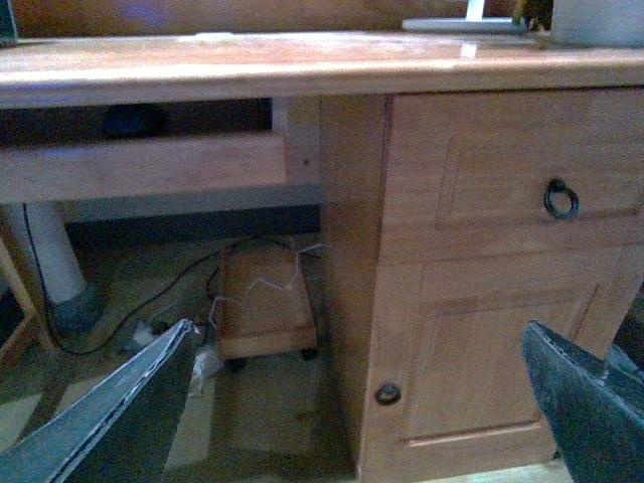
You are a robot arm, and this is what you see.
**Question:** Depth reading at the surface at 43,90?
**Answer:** 30.9 centimetres

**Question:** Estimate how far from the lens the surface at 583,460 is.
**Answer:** 8.1 centimetres

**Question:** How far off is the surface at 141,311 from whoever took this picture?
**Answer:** 122.0 centimetres

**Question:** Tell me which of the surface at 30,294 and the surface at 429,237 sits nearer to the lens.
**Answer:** the surface at 429,237

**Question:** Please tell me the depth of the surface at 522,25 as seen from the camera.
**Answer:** 64.3 centimetres

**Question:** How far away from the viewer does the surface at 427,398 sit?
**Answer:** 63.3 centimetres

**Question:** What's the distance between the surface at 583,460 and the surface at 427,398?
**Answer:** 59.8 centimetres

